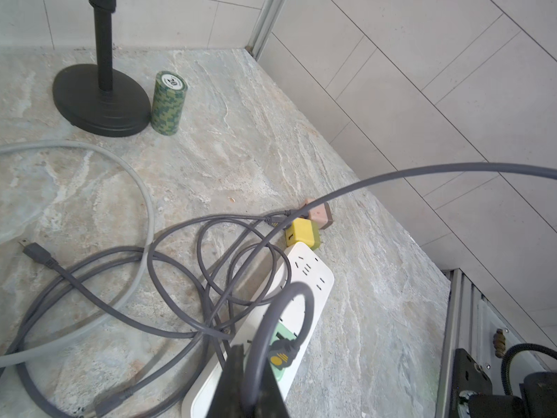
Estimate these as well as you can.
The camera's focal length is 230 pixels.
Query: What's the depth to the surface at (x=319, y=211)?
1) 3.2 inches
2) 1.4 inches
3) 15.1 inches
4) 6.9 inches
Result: 3) 15.1 inches
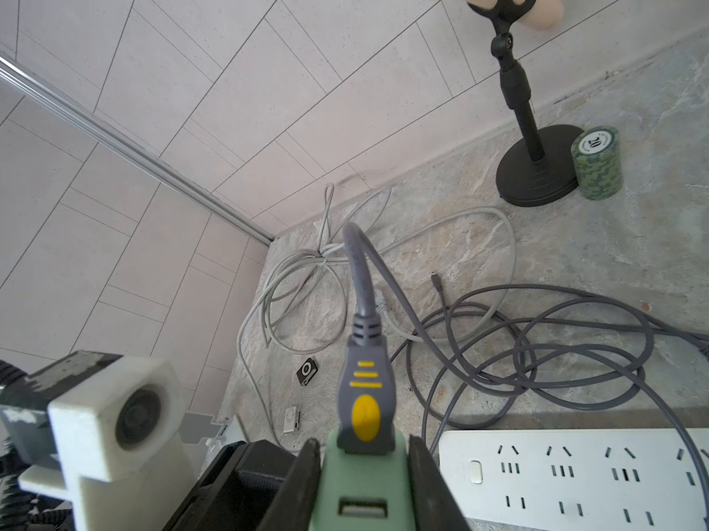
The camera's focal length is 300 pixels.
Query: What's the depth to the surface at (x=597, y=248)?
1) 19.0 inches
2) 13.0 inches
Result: 2) 13.0 inches
